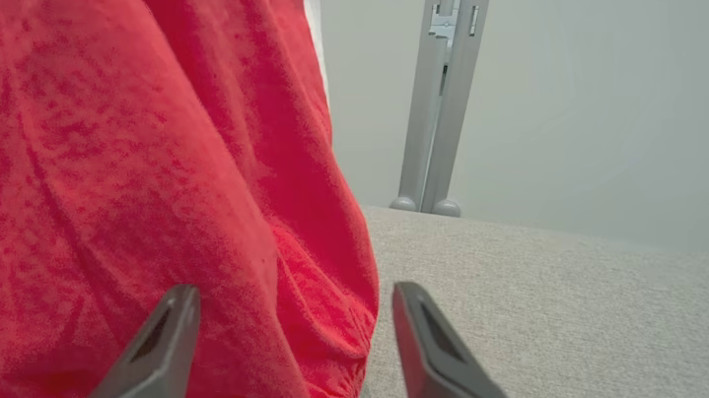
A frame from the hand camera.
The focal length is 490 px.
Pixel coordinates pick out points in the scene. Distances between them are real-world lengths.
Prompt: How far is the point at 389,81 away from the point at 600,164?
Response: ~29.7 centimeters

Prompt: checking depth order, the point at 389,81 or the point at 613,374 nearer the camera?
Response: the point at 613,374

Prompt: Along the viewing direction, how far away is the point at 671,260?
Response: ~40.0 centimeters

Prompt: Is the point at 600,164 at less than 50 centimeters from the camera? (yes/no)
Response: no

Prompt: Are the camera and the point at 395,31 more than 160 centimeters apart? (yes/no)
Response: no

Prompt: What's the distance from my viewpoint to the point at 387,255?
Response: ~35.2 centimeters

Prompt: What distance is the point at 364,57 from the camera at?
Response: ~69.4 centimeters

